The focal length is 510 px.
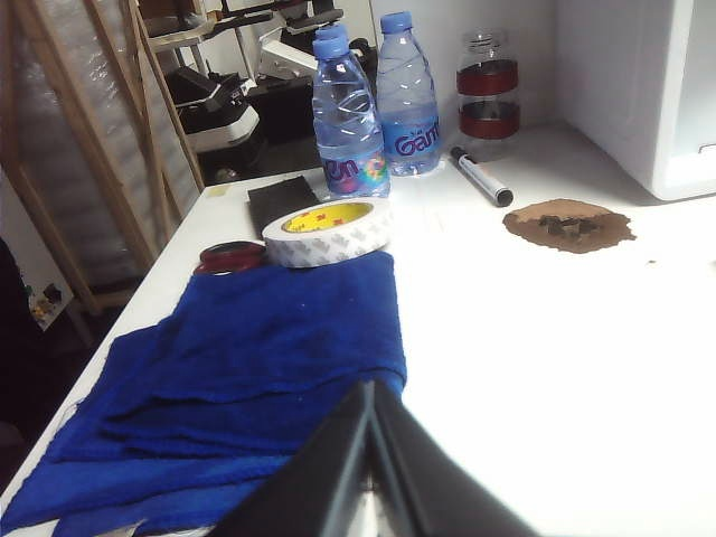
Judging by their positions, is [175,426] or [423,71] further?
[423,71]

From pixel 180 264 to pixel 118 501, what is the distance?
264 millimetres

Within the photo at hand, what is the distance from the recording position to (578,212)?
0.452 metres

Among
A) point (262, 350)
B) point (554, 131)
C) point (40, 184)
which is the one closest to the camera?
point (262, 350)

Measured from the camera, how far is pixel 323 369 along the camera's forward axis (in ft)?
1.075

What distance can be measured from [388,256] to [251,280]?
0.118 metres

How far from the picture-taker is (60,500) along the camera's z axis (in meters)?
0.311

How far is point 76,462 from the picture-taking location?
0.336 meters

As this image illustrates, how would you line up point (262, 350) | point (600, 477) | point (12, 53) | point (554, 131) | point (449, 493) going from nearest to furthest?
point (449, 493)
point (600, 477)
point (262, 350)
point (554, 131)
point (12, 53)

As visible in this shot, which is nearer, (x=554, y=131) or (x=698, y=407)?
(x=698, y=407)

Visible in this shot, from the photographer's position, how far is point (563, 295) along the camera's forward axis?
1.188 feet

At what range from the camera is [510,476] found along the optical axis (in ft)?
0.854

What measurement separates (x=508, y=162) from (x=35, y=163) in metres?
1.214

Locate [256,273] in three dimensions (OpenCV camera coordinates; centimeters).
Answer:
(-9.6, 0.3, 43.7)

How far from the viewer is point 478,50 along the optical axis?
0.574 metres

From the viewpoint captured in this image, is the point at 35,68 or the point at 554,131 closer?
the point at 554,131

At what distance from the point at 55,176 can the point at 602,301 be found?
135.8cm

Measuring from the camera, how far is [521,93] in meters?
0.627

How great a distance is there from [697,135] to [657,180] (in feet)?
0.200

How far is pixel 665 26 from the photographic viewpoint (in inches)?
15.03

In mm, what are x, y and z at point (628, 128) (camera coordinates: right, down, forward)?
(236, -129, 462)

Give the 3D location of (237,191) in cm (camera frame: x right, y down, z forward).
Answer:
(-16.7, -10.0, 65.1)

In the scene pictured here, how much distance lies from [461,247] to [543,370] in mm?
156
